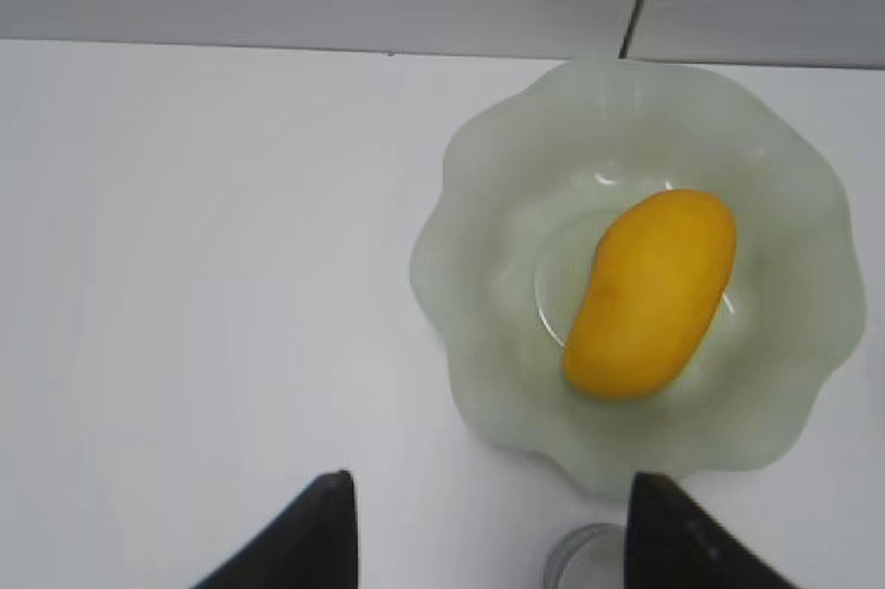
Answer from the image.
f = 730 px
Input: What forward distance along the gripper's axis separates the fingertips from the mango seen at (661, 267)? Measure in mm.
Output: Roughly 228 mm
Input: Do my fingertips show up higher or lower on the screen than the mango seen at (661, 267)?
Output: Lower
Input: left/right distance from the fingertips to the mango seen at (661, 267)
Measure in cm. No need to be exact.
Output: 8 cm to the right
